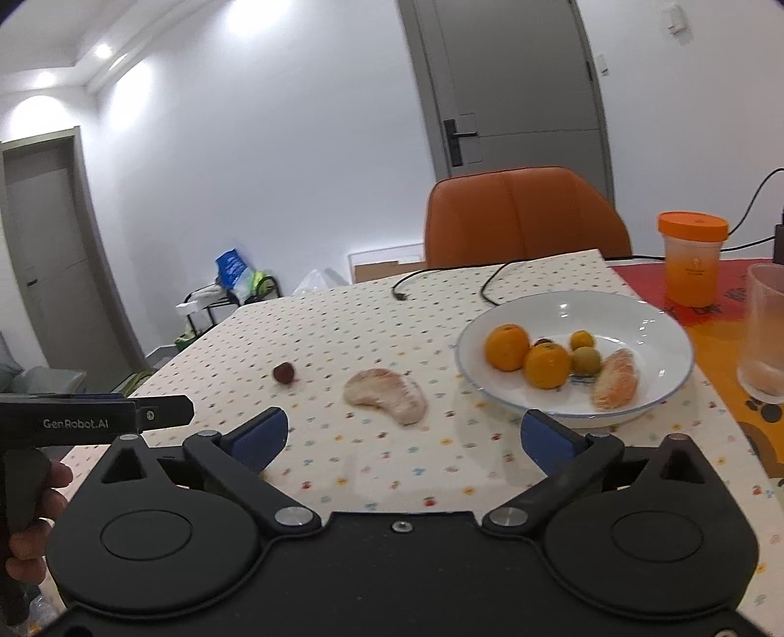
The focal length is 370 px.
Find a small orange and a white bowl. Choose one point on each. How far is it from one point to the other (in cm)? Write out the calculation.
Small orange: pixel (507, 346), depth ≈ 29.9 cm
White bowl: pixel (619, 321), depth ≈ 31.2 cm
Gap across the image ≈ 12.4 cm
Depth gap = 31.2 − 29.9 = 1.3 cm
Distance = √(gap across the image² + depth gap²) = √(12.4² + 1.3²) = 12.5 cm
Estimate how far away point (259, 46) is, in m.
1.452
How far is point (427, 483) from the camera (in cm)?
22.3
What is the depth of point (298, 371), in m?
0.404
